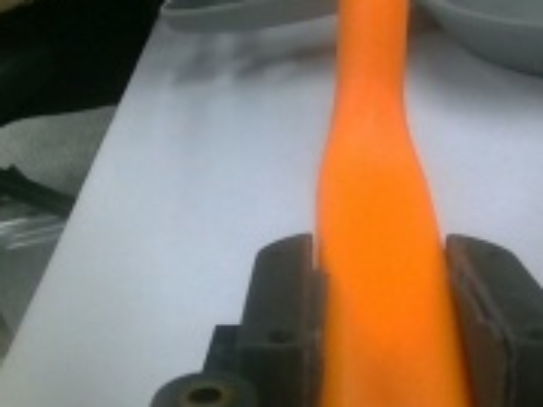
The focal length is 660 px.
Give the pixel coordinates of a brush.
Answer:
[368,116]

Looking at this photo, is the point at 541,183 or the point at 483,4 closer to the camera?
the point at 541,183

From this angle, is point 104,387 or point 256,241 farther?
point 256,241

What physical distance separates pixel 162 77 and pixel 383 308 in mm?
280

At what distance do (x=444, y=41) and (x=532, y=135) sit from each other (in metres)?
0.083

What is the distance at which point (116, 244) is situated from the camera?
24.2 centimetres

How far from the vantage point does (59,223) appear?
1454 mm

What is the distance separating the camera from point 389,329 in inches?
3.04

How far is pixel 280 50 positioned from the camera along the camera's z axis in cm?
32.9

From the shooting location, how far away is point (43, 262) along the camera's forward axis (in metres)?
1.393

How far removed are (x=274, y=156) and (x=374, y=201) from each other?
17.3 cm

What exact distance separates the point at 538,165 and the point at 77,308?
6.30 inches

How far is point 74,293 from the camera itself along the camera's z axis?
0.227m

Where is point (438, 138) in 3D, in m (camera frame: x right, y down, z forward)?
(0.062, -0.024, 0.241)

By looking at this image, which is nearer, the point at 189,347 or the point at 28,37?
the point at 189,347

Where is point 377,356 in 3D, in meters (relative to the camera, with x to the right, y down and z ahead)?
(0.013, 0.018, 0.077)

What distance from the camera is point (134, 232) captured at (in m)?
0.244

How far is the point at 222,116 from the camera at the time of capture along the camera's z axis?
293 millimetres
